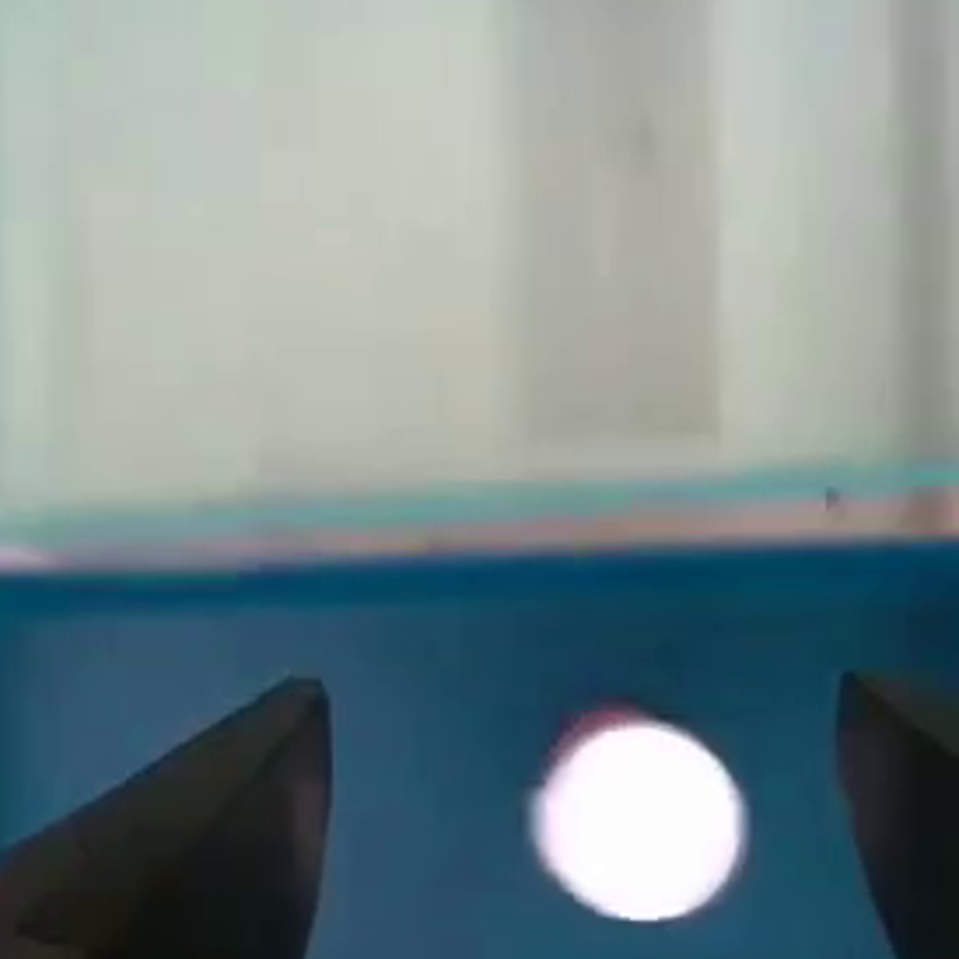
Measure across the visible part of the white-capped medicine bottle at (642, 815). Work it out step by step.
Real size ≈ 2.8 cm
Edges: (594, 912), (685, 730)
Size in the image = √((685 - 594)² + (912 - 730)²) = 203 px
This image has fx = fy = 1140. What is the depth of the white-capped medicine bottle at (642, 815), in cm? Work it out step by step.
Distance from the camera = focal length × real size / size in the image = 1140 × 2.8 / 203 = 15.7 cm
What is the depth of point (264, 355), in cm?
22.6
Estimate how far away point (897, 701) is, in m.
0.096
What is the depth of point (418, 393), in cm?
22.4
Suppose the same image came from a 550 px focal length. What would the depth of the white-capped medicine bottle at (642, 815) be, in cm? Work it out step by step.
Distance from the camera = focal length × real size / size in the image = 550 × 2.8 / 203 = 7.6 cm
